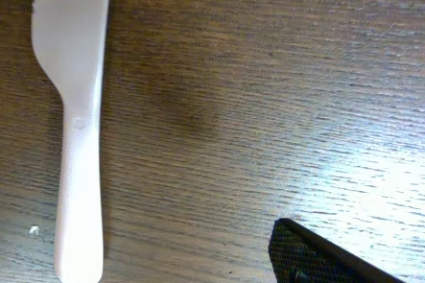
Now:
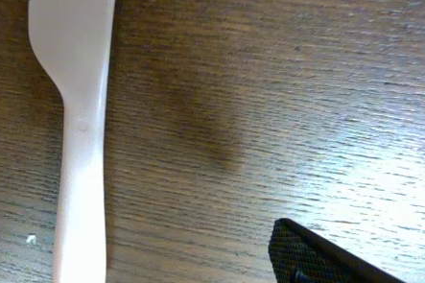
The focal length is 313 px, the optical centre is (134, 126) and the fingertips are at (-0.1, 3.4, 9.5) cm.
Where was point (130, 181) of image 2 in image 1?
[124, 175]
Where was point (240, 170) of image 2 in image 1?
[224, 164]
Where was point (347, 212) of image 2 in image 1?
[324, 203]
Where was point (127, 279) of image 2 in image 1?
[123, 268]
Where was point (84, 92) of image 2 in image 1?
[82, 94]
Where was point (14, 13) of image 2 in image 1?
[20, 25]
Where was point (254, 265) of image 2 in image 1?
[241, 254]
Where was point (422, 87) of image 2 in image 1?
[383, 88]
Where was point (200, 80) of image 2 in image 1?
[185, 82]
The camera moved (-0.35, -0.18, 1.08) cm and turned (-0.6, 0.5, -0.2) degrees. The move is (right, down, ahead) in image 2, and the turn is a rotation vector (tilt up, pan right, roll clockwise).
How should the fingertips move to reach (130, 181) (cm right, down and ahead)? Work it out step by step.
Same point in image 1: (124, 175)
Lens distortion: small
With the camera's turn undone = (124, 175) rotated by (0.6, -0.5, 0.2) degrees = (121, 172)
Parallax in x = 121 - 130 = -9 px, too small to triangulate
Depth ≈ 11.0 cm
Right of the camera = (x - centre x) * depth / focal length = (130 - 134) * 11.0 / 313 = -0.1 cm
Down from the camera = (y - centre y) * depth / focal length = (181 - 126) * 11.0 / 313 = 1.9 cm
Offset = (right, down, depth) - fingertips = (-0.1, 1.9, 11.0) - (-0.1, 3.4, 9.5) = (0.0, -1.5, 1.5) cm
Between the fingers? no
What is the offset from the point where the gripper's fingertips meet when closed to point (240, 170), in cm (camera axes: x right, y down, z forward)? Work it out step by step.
Same point in image 1: (224, 164)
Lens distortion: small
With the camera's turn undone = (224, 164) rotated by (0.6, -0.5, 0.2) degrees = (221, 161)
Parallax in x = 221 - 240 = -19 px
Pixels from centre = 221 - 134 = 87 px
Depth = (focal length * move right - pixels from centre * move ahead) / parallax = (313 * (-0.35) - 87 * 1.08) / (-19) = (-109.55 - 93.96) / (-19) = -203.51 / (-19) = 10.7 cm
Right of the camera = (x - centre x) * depth / focal length = (240 - 134) * 10.7 / 313 = 3.6 cm
Down from the camera = (y - centre y) * depth / focal length = (170 - 126) * 10.7 / 313 = 1.5 cm
Offset = (right, down, depth) - fingertips = (3.6, 1.5, 10.7) - (-0.1, 3.4, 9.5) = (3.7, -1.9, 1.2) cm
Between the fingers? no
